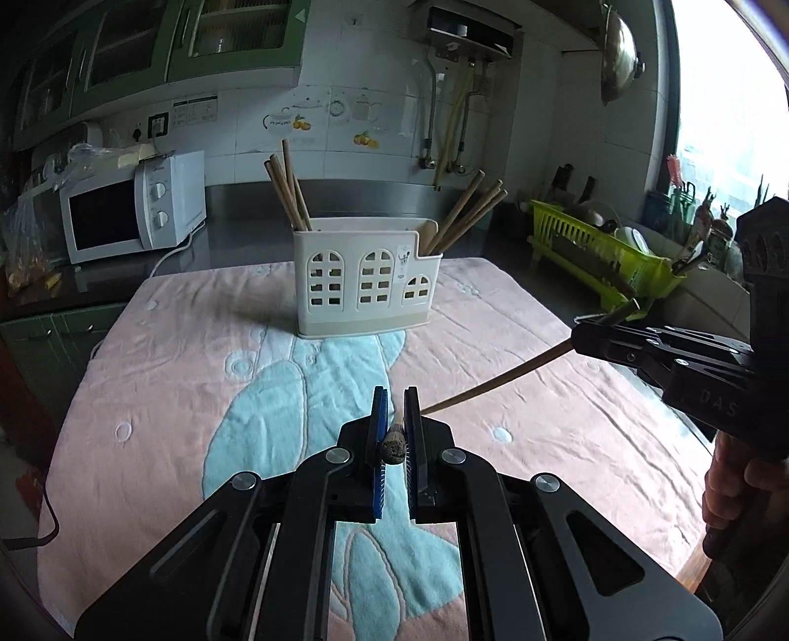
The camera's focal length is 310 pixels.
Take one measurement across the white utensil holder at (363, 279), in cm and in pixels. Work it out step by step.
Physical size ~ 15.8 cm
Edge pixels: (366, 217), (371, 333)
Size in the image = sqrt((371 - 366)**2 + (333 - 217)**2) = 116 px
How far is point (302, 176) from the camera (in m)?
0.979
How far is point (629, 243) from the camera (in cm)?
55.4
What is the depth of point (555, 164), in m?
1.032
